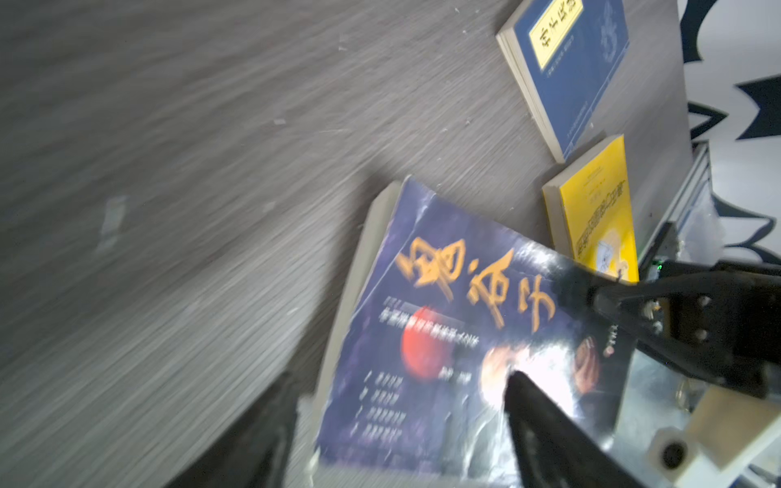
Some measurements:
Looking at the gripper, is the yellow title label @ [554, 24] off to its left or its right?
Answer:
Right
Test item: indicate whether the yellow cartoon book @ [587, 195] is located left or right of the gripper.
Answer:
Right
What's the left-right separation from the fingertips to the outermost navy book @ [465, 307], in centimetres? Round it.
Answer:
4 centimetres right
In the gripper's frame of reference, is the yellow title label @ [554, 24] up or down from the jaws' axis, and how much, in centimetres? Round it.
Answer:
13 centimetres up
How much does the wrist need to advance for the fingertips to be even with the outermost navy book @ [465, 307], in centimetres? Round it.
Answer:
6 centimetres
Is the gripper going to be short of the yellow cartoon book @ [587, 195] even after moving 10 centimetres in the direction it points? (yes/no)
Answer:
Yes
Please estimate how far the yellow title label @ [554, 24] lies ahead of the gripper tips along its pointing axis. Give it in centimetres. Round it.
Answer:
23 centimetres
